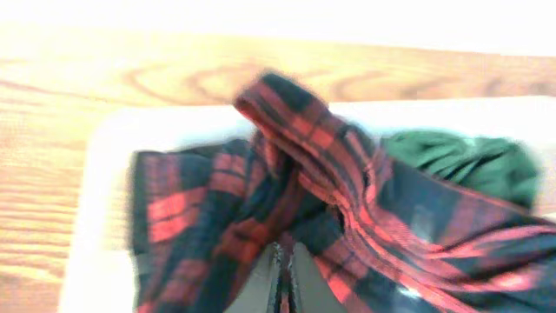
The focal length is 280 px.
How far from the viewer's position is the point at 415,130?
0.253m

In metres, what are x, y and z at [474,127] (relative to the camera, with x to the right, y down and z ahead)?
(0.184, -0.028, 0.264)

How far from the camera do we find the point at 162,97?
0.370 metres

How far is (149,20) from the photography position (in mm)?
414

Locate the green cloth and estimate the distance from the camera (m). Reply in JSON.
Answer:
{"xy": [460, 161], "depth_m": 0.257}

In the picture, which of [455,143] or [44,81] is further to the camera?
[44,81]

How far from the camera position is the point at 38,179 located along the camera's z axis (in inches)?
12.23

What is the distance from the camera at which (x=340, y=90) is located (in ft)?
1.322

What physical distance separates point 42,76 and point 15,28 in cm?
10.0

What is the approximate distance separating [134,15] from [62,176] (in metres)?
0.249

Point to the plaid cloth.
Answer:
(348,174)

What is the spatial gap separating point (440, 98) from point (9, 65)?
0.596 metres

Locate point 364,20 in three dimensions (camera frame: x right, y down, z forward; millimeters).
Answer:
(133, -215, 441)

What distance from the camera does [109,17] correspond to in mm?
410

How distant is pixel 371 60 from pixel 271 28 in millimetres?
162

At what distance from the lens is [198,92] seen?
1.243 ft

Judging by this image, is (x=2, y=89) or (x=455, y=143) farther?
(x=2, y=89)

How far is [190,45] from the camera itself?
41.2 cm

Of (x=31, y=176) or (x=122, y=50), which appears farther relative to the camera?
(x=122, y=50)
